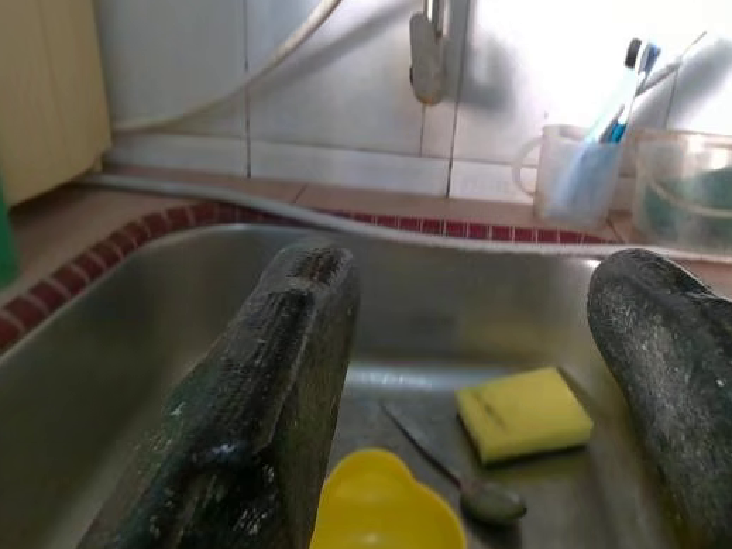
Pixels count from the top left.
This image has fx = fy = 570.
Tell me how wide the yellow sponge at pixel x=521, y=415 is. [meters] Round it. 0.06 meters or so.
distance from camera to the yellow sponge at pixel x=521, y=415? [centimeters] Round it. Estimated at 45 centimeters.
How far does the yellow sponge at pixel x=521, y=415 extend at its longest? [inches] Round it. Somewhere around 4 inches.
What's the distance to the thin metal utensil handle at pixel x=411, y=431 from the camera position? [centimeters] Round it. Depth: 46 centimeters.
